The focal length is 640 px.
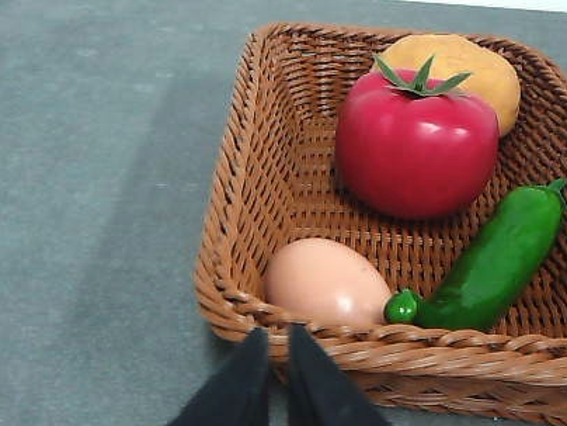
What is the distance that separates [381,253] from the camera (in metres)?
0.316

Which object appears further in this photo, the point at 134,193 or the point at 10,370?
the point at 134,193

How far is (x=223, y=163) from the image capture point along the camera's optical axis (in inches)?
11.09

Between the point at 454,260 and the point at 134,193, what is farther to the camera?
the point at 134,193

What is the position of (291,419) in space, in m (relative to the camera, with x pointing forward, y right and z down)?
(0.115, 0.001, 0.037)

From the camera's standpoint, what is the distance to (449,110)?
0.299 metres

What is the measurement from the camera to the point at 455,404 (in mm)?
242

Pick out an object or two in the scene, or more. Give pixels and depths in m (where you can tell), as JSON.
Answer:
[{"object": "egg", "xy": [326, 283], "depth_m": 0.242}, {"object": "orange-yellow fruit", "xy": [458, 72]}, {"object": "tomato", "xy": [417, 145], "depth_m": 0.293}, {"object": "basket", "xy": [242, 193], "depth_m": 0.265}, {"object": "green pepper", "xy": [493, 257], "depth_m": 0.277}]

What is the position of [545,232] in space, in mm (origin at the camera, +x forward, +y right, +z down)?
(293, 119, 9)

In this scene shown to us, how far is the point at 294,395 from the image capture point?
0.106m

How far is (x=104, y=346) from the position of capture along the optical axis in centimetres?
26.7

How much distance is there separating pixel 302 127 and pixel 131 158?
0.112 metres

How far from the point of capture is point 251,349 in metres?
0.111

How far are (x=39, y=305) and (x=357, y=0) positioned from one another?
1.737 ft

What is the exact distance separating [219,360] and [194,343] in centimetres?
1.4

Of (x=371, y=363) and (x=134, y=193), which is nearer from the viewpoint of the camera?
(x=371, y=363)

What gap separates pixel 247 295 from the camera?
210 mm

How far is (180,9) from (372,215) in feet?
1.239
